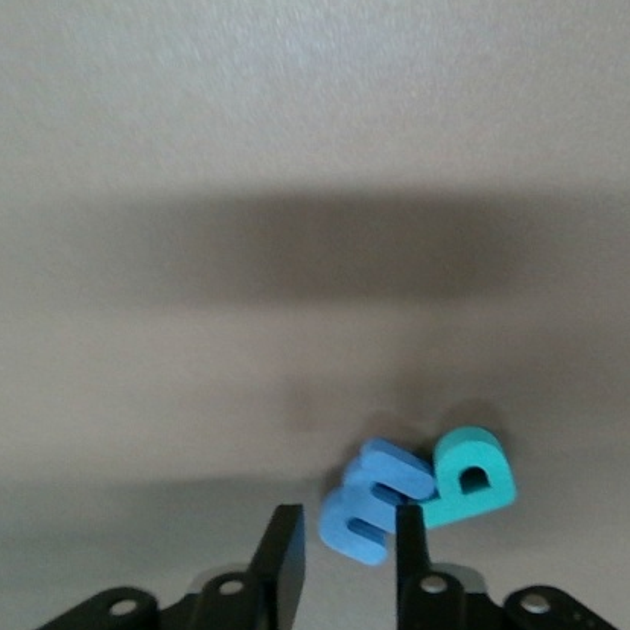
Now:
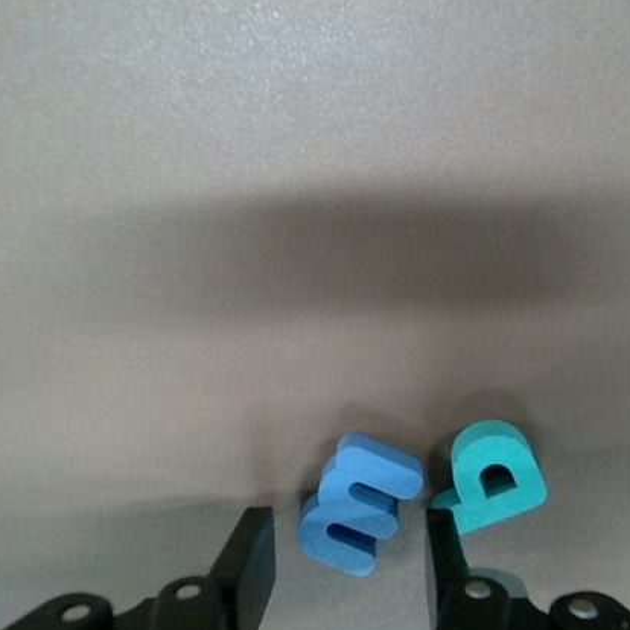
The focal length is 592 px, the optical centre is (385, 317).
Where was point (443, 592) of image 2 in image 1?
on the gripper
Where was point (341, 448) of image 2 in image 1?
[366, 450]
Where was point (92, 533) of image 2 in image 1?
[138, 515]
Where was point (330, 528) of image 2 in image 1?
[351, 523]
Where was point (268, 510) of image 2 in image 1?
[299, 507]
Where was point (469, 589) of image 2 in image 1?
on the gripper
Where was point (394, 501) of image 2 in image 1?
[404, 499]
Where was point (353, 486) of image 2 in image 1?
[373, 485]
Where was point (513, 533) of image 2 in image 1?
[504, 532]
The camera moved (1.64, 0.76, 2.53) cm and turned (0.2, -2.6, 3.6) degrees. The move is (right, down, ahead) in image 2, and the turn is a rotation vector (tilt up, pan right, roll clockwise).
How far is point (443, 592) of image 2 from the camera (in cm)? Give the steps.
In image 1: it moves with the camera, so can't triangulate
Depth ≈ 12.0 cm
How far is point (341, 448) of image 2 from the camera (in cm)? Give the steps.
In image 1: (366, 450)
Lens distortion: small
With the camera's turn undone = (366, 450) rotated by (-0.2, 2.6, -3.6) degrees = (401, 452)
Disparity in x = 401 - 341 = 60 px
Pixels from centre = 401 - 385 = 16 px
Depth = (focal length × move right - pixels from centre × move ahead) / disparity = (592 × 1.64 - 16 × 2.53) / 60 = (970.88 - 40.48) / 60 = 930.4 / 60 = 15.5 cm
